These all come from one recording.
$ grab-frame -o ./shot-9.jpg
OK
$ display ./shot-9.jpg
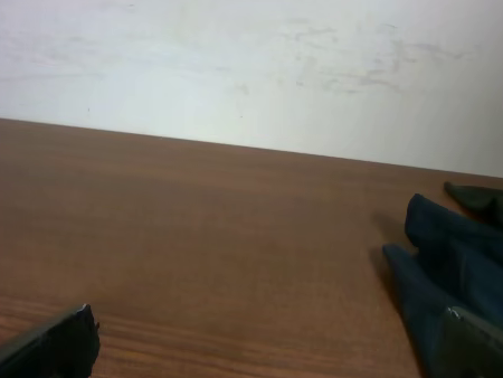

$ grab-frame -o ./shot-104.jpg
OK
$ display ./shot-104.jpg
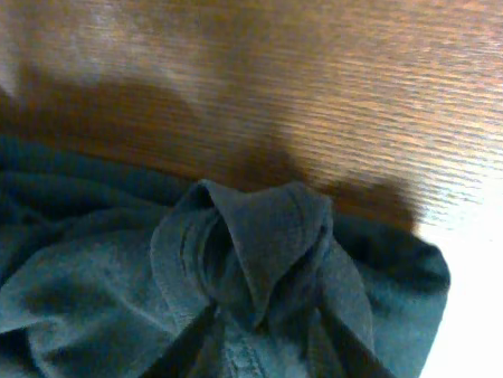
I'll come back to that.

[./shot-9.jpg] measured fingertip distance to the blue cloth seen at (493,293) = 0.300m
